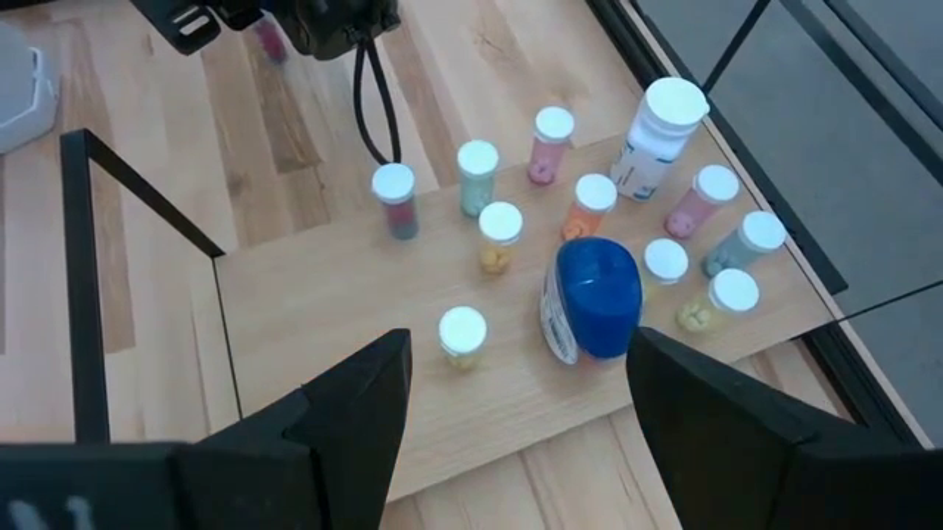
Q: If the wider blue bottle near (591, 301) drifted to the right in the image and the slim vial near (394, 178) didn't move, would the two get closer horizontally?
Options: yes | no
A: no
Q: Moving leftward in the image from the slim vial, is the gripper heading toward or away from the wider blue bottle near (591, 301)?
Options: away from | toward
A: away from
